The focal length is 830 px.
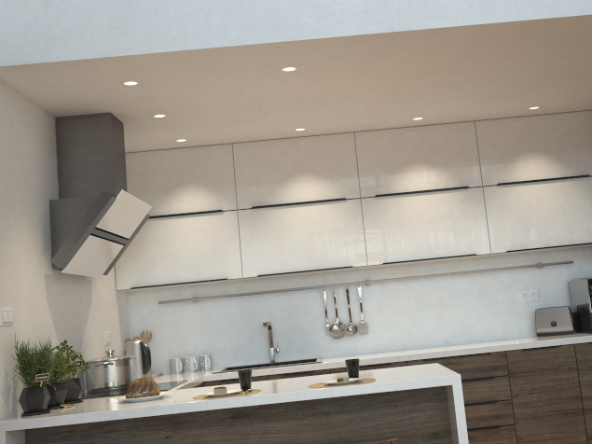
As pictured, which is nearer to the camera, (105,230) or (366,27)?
(366,27)

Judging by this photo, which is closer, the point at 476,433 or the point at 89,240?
the point at 89,240

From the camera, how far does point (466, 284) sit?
235 inches

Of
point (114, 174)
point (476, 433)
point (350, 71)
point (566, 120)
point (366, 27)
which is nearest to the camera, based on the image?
point (366, 27)

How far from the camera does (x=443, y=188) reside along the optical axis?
5709 millimetres

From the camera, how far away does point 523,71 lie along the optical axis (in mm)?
4571

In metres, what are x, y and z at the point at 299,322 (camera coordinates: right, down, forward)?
(0.03, 0.72, 5.99)

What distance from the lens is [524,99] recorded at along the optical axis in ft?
17.2

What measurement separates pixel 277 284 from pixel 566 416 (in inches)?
85.2

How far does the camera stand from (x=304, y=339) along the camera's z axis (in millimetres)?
5977

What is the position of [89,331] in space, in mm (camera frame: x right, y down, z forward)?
(-1227, 651, 5079)

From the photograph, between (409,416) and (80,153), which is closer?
(409,416)

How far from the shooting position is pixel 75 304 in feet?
15.9

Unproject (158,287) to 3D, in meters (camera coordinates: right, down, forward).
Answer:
(-0.95, 0.45, 5.87)

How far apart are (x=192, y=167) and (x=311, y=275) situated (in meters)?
1.15

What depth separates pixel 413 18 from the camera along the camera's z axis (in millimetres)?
3726

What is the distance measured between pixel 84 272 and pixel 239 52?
5.56 feet

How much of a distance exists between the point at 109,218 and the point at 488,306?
2.84 metres

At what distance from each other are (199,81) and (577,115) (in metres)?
2.89

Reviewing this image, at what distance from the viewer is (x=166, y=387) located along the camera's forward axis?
454 cm

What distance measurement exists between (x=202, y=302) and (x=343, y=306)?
39.8 inches

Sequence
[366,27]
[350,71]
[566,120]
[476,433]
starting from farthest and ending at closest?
[566,120] > [476,433] > [350,71] > [366,27]

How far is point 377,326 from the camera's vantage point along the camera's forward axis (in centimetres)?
596
